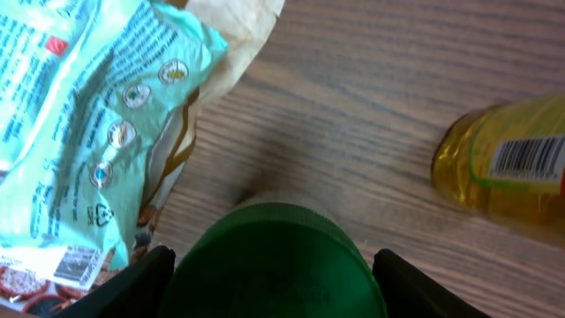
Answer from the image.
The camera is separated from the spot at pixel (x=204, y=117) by 16.5 cm.
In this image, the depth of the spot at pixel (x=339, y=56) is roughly 16.3 cm.
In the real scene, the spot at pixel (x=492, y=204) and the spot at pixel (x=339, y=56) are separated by 10.4 cm, point to point.
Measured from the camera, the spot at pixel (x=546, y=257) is 15.9 cm away.
